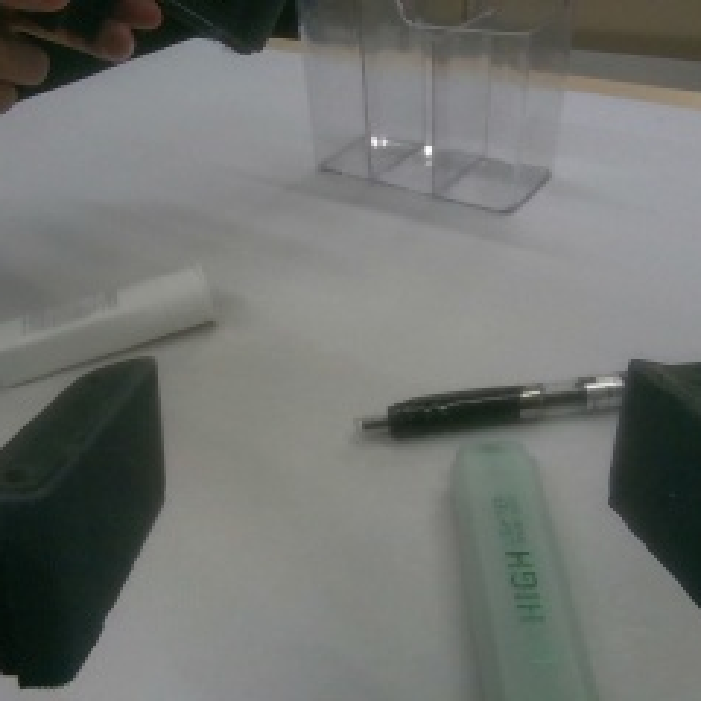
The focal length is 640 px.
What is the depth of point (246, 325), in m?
0.272
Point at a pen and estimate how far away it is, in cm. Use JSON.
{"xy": [518, 401], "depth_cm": 21.4}
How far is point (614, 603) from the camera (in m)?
0.165
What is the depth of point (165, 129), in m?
0.460
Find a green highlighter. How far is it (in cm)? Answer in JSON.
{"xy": [524, 623], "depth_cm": 14.7}
